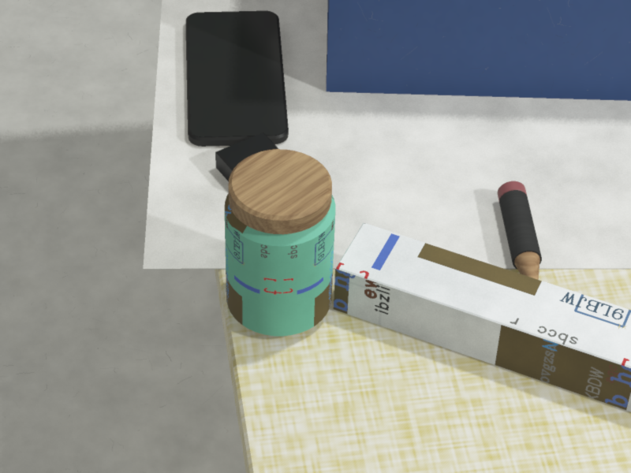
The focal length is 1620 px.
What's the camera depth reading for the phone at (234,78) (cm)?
114.6
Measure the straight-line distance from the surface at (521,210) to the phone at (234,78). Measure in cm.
23.6
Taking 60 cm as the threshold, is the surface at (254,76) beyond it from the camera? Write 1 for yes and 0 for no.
1
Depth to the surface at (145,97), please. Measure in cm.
208.9
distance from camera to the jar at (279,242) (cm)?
92.4
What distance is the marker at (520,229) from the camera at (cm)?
103.1
